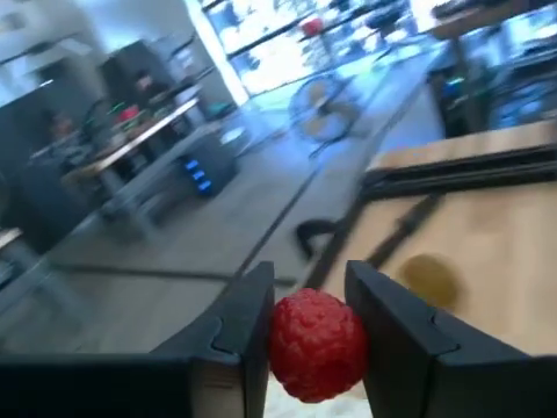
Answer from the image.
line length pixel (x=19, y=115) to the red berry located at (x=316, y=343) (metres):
4.60
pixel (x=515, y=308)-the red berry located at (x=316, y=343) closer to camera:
red berry located at (x=316, y=343)
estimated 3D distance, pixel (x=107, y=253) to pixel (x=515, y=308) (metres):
4.26
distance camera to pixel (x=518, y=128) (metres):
0.66
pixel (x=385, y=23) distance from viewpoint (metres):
4.06
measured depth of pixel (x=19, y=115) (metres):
3.75
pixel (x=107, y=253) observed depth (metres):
4.08
